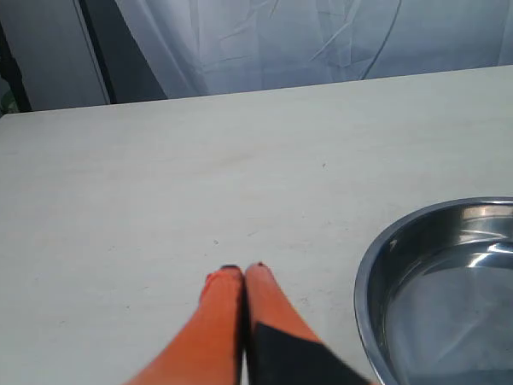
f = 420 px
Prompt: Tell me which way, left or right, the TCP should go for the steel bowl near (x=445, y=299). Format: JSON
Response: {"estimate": "right"}

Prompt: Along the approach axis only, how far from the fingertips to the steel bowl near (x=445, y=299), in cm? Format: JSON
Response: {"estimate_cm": 17.3}

